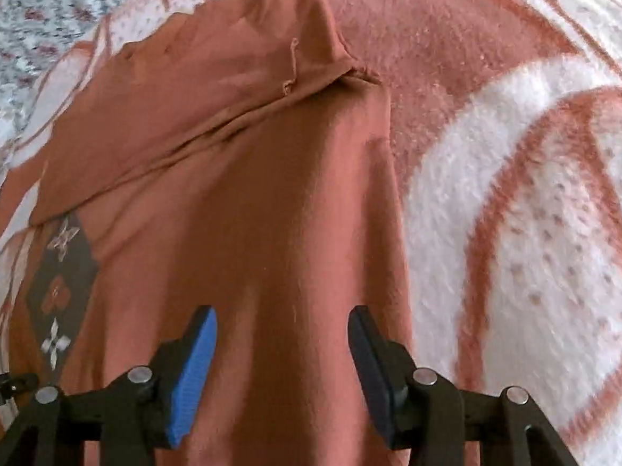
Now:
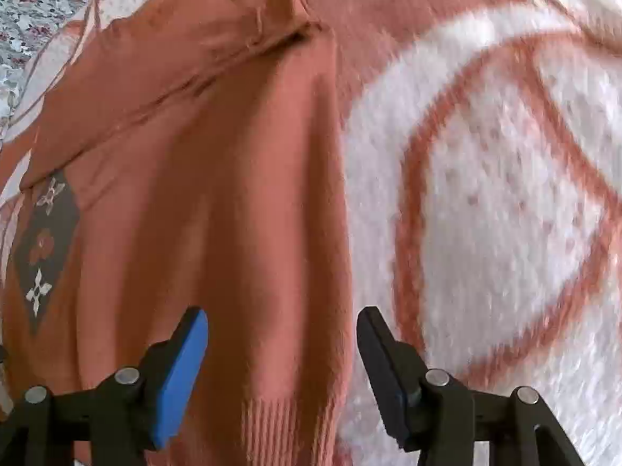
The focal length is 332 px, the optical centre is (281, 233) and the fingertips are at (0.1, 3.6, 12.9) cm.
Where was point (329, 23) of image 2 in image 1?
[375, 70]
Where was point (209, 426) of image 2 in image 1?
out of view
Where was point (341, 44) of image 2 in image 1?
[392, 99]
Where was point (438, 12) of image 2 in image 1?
[492, 63]
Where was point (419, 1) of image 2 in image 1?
[470, 48]
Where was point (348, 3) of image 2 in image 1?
[393, 45]
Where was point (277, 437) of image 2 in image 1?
out of view
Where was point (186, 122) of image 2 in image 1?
[215, 175]
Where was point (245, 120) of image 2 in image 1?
[287, 181]
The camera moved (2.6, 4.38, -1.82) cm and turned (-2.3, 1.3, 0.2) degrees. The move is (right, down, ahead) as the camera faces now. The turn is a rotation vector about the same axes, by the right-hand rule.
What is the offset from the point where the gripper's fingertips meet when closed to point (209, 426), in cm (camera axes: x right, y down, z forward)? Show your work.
Same point in image 1: out of view, so can't triangulate
Depth ≈ 15.7 cm
Right of the camera ≈ -3.9 cm
Down from the camera ≈ 10.7 cm
From the fingertips = (right, down, depth) − fingertips = (-3.9, 10.7, 15.7) − (0.1, 3.6, 12.9) = (-4.0, 7.1, 2.8) cm
Would closing now pinch that exact spot? no
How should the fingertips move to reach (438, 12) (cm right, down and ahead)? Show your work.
Same point in image 1: (492, 63)
Lens distortion: too large to triangulate
Depth ≈ 19.6 cm
Right of the camera ≈ 12.3 cm
Down from the camera ≈ -17.3 cm
From the fingertips = (right, down, depth) − fingertips = (12.3, -17.3, 19.6) − (0.1, 3.6, 12.9) = (12.2, -20.9, 6.7) cm
Would closing now pinch that exact spot? no
